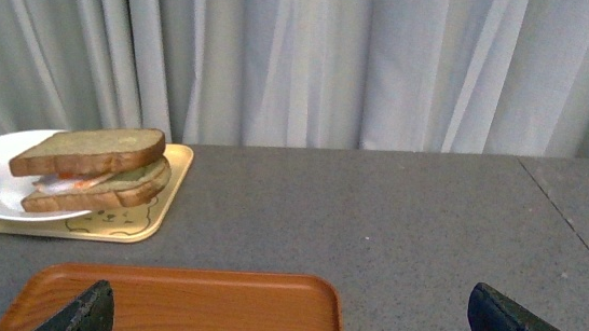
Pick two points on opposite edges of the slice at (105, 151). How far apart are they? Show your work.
Real span ≈ 15.9 cm
Edge pixels: (16, 155), (165, 149)
Span in the image = sqrt((165 - 16)^2 + (155 - 149)^2) = 149 px
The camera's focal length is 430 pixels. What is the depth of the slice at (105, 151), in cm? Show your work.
Depth = focal length * real span / span in the image = 430 * 15.9 / 149 = 45.9 cm
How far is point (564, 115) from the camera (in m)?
0.604
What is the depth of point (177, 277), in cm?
43.8
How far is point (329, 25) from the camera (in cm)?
57.6
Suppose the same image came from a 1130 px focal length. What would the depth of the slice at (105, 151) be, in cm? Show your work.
Depth = focal length * real span / span in the image = 1130 * 15.9 / 149 = 120.6 cm
